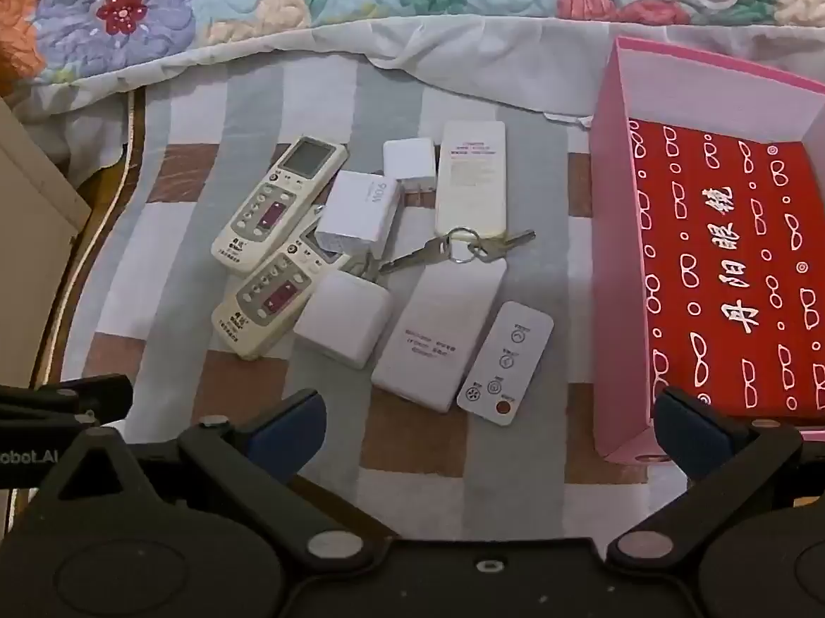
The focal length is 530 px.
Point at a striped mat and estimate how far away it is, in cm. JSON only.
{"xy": [426, 463], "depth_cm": 32.9}
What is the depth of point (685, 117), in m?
0.418
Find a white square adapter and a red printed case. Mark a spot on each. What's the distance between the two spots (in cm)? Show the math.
White square adapter: at (345, 318), depth ~ 35.0 cm
Red printed case: at (744, 280), depth ~ 36.1 cm
Difference in the image plane ~ 28.9 cm
Depth difference = 36.1 - 35.0 = 1.1 cm
Distance = sqrt(difference in the image plane**2 + depth difference**2) = sqrt(28.9**2 + 1.1**2) = 28.9 cm
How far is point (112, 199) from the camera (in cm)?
44.7
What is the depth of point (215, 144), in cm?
46.3
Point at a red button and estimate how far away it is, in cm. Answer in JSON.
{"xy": [503, 407], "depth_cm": 34.1}
